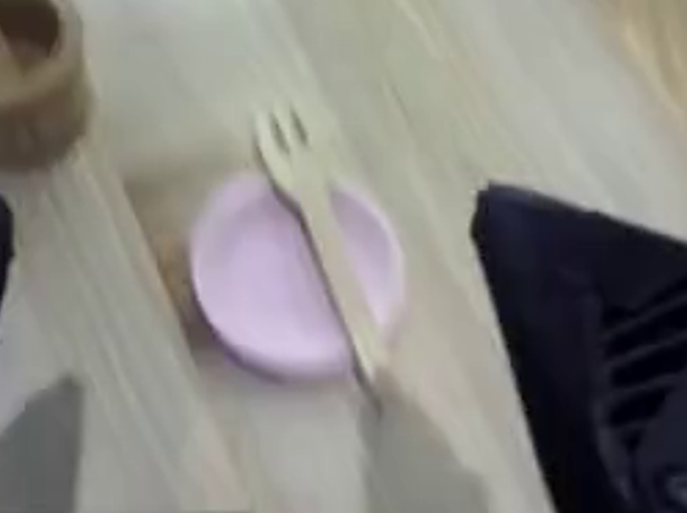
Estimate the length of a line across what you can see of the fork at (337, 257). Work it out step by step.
Physical span: about 10.7 cm
Endpoints: (272, 111), (382, 358)
Span in pixels = sqrt((382 - 272)^2 + (358 - 111)^2) = 270 px
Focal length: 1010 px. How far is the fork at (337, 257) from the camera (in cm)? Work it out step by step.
Distance from the camera = focal length * physical span / span in pixels = 1010 * 10.7 / 270 = 40.0 cm
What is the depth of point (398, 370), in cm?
37.0
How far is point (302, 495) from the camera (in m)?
0.35
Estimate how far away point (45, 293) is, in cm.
36.8
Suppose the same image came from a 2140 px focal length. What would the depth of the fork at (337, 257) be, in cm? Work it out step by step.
Distance from the camera = focal length * physical span / span in pixels = 2140 * 10.7 / 270 = 84.8 cm
